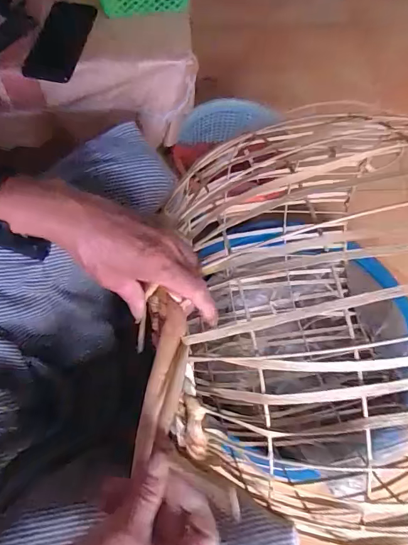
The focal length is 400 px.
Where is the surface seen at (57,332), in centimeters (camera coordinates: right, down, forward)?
(-18.6, 7.5, 49.6)

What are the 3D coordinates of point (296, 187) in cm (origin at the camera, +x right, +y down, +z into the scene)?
(16.8, -16.0, 75.0)

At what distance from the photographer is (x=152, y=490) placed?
0.320 metres

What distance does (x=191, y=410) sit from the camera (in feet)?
1.315

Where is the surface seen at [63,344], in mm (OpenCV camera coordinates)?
(-183, 91, 508)

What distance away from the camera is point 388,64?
41.37 inches

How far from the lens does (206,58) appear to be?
112.8 cm

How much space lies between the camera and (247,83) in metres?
1.137

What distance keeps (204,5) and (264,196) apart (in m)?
0.755

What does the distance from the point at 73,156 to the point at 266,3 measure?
1049mm

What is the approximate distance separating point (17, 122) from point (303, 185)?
1.778 ft

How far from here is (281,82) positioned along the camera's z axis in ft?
3.679

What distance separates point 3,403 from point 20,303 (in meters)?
0.109

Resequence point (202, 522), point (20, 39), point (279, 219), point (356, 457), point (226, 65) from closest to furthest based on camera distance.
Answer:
point (202, 522) < point (20, 39) < point (356, 457) < point (279, 219) < point (226, 65)

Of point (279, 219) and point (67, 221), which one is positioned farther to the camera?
point (279, 219)

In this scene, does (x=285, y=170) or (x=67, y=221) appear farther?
(x=285, y=170)

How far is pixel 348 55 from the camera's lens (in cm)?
107.5

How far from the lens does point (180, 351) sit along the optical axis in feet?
1.275

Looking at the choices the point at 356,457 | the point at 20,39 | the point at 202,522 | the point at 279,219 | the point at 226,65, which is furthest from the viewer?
the point at 226,65

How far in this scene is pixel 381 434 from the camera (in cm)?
73.3

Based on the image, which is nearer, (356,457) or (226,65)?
(356,457)

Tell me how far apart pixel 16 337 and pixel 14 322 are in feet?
0.055
